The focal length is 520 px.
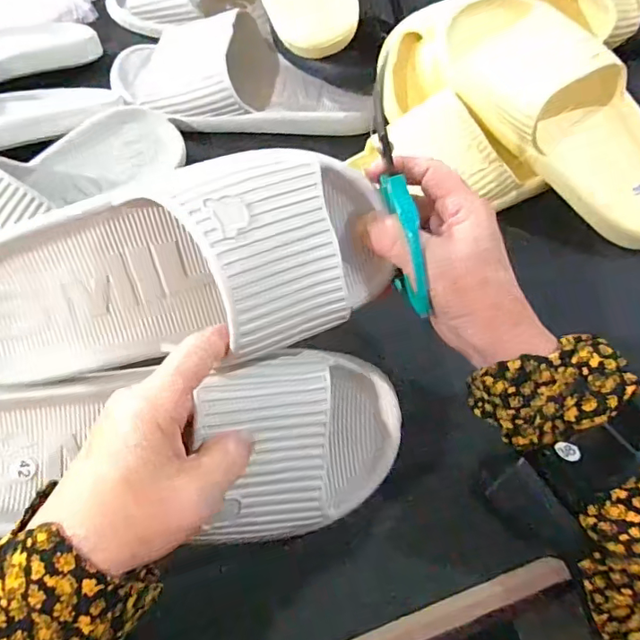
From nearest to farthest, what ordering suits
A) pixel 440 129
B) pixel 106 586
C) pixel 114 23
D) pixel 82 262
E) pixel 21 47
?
pixel 106 586 → pixel 82 262 → pixel 440 129 → pixel 21 47 → pixel 114 23

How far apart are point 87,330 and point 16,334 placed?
3.7 centimetres

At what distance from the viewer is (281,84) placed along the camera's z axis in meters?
0.520

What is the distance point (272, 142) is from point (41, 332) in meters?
0.309

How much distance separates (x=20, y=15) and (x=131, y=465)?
1.999 ft

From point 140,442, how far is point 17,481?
13.9 cm

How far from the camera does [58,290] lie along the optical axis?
10.85 inches

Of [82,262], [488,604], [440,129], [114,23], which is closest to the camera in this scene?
[82,262]

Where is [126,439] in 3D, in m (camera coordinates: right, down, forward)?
(-0.079, 0.049, 0.207)

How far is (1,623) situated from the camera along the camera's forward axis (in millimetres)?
190

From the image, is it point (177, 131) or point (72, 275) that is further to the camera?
point (177, 131)

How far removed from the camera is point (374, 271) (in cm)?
32.3

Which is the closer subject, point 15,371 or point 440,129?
point 15,371

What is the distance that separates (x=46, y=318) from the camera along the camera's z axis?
0.278 meters

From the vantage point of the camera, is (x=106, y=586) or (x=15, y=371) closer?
(x=106, y=586)

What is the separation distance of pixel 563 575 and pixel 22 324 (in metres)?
0.345

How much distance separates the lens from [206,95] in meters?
0.494

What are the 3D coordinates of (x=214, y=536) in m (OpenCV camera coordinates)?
(-0.057, 0.116, 0.276)

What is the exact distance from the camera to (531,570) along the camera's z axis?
1.070 ft

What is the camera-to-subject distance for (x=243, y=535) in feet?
0.927

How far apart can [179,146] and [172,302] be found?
242 millimetres

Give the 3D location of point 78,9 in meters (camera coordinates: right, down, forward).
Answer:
(-0.287, -0.368, 0.595)

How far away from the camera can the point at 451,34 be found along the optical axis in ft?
1.463
